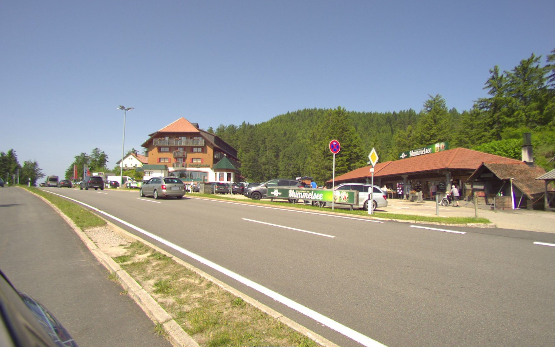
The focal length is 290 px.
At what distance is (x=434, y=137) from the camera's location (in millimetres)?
64641

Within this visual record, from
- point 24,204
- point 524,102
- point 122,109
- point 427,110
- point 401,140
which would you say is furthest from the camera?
point 401,140

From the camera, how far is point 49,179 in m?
66.0

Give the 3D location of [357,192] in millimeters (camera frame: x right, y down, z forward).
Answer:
(3575, 809, 12193)

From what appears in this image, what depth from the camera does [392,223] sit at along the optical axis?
955cm

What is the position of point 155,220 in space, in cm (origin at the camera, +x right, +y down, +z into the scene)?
(-393, 155, 959)

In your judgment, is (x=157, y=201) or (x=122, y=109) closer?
(x=157, y=201)

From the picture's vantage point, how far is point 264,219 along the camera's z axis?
1025cm

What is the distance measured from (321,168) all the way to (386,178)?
2694cm

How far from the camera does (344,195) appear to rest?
1264 cm

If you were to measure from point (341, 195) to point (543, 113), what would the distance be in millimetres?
57737

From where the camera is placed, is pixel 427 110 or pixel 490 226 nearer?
pixel 490 226

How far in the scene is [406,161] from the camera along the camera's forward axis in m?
39.8

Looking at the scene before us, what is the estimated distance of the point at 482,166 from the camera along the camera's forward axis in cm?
2426

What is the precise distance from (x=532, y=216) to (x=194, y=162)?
7283 cm

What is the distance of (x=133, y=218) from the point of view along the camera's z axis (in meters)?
9.96

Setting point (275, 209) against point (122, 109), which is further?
point (122, 109)

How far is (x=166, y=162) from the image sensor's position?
261ft

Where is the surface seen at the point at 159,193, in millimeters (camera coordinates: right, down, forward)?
(-7029, 1246, 17851)

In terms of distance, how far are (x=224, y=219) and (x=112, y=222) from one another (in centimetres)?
351

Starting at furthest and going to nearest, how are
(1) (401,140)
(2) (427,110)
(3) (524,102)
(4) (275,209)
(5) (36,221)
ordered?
(1) (401,140) → (2) (427,110) → (3) (524,102) → (4) (275,209) → (5) (36,221)

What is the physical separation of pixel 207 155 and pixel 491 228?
74.2 metres

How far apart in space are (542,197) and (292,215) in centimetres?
2047
